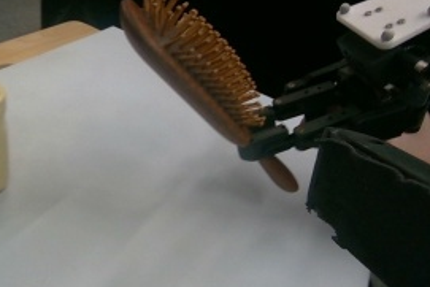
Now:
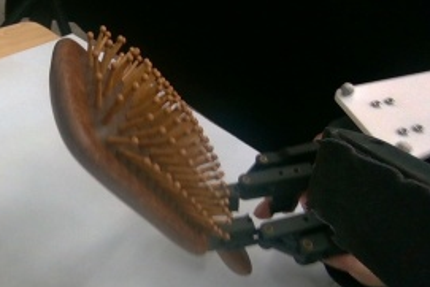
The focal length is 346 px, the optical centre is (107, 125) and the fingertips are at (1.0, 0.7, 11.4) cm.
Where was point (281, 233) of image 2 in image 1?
[312, 131]
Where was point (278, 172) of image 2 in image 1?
[304, 91]
